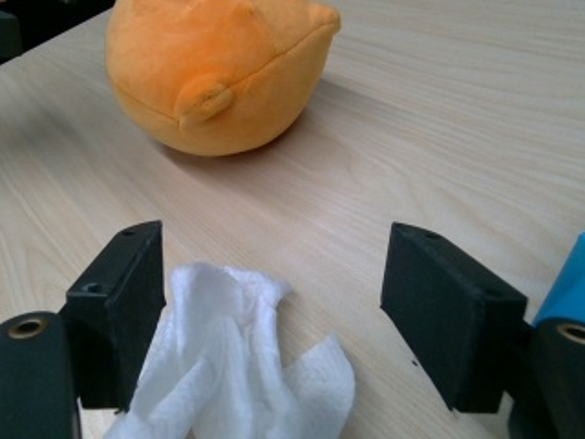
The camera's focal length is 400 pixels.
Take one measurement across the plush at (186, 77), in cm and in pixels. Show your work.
Actual size ≈ 12.3 cm
Edge pixels: (106, 77), (319, 77)
Size in pixels = 319 - 106 = 213 px
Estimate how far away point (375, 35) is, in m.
0.331
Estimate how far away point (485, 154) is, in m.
0.217
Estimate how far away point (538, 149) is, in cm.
21.0
